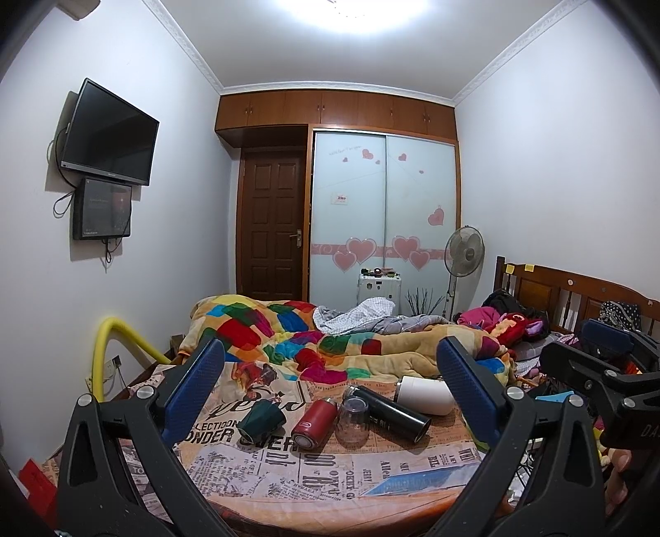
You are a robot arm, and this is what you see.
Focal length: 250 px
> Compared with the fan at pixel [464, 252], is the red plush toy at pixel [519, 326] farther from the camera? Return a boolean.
false
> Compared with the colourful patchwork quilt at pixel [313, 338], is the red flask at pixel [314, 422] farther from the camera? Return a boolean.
false
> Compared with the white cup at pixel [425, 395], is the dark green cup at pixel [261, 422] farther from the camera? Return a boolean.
false
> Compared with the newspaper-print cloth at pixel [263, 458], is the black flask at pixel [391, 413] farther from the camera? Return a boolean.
true
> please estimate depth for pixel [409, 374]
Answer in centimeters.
80.3 centimeters
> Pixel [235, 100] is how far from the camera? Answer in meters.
2.157 meters
